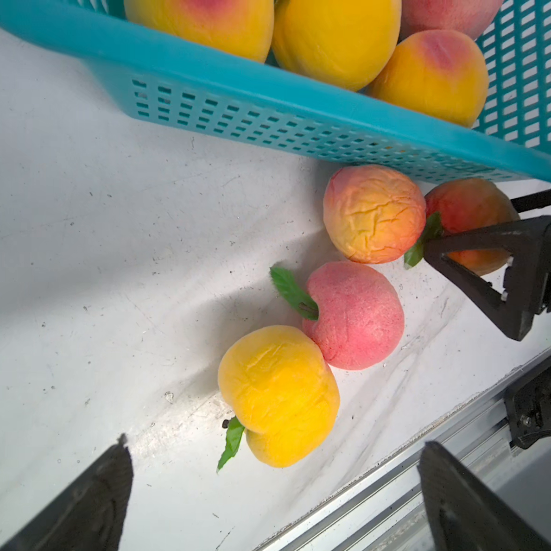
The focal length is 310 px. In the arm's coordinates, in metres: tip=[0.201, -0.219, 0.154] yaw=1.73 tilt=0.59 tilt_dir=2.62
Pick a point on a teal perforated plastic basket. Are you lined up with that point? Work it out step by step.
Teal perforated plastic basket: pixel (175, 84)
Going straight down, the gripper lands at: (189, 350)
Error right in the picture: about -0.020 m
Error up in the picture: about 0.119 m
Picture right, in the arm's axes = (cos(yaw), sin(yaw)) = (cos(1.73), sin(1.73)) = (-0.159, 0.987)
Picture up, in the arm's axes = (-sin(yaw), cos(yaw)) = (-0.987, -0.159)
Move = error right * picture right + error up * picture up = -0.020 * (-0.159, 0.987) + 0.119 * (-0.987, -0.159) = (-0.114, -0.039) m
Goal = tip + move = (0.201, -0.219) + (-0.114, -0.039) = (0.087, -0.258) m
Distance to move = sqrt((-0.114)^2 + (-0.039)^2) = 0.120 m
Lined up (within 0.02 m)? 0.120 >= 0.02, so no
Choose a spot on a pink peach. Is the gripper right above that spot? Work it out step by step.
Pink peach: pixel (357, 329)
Going straight down, the gripper lands at: (189, 350)
Error right in the picture: about 0.093 m
Error up in the picture: about 0.017 m
Picture right, in the arm's axes = (cos(yaw), sin(yaw)) = (cos(1.73), sin(1.73)) = (-0.159, 0.987)
Picture up, in the arm's axes = (-sin(yaw), cos(yaw)) = (-0.987, -0.159)
Move = error right * picture right + error up * picture up = 0.093 * (-0.159, 0.987) + 0.017 * (-0.987, -0.159) = (-0.032, 0.089) m
Goal = tip + move = (0.201, -0.219) + (-0.032, 0.089) = (0.169, -0.130) m
Distance to move = sqrt((-0.032)^2 + 0.089^2) = 0.095 m
Lined up (within 0.02 m)? 0.095 >= 0.02, so no
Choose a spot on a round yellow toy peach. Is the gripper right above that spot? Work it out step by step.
Round yellow toy peach: pixel (231, 26)
Going straight down, the gripper lands at: (189, 350)
Error right in the picture: about 0.007 m
Error up in the picture: about 0.159 m
Picture right, in the arm's axes = (cos(yaw), sin(yaw)) = (cos(1.73), sin(1.73)) = (-0.159, 0.987)
Picture up, in the arm's axes = (-sin(yaw), cos(yaw)) = (-0.987, -0.159)
Move = error right * picture right + error up * picture up = 0.007 * (-0.159, 0.987) + 0.159 * (-0.987, -0.159) = (-0.158, -0.018) m
Goal = tip + move = (0.201, -0.219) + (-0.158, -0.018) = (0.043, -0.237) m
Distance to move = sqrt((-0.158)^2 + (-0.018)^2) = 0.159 m
Lined up (within 0.02 m)? 0.159 >= 0.02, so no
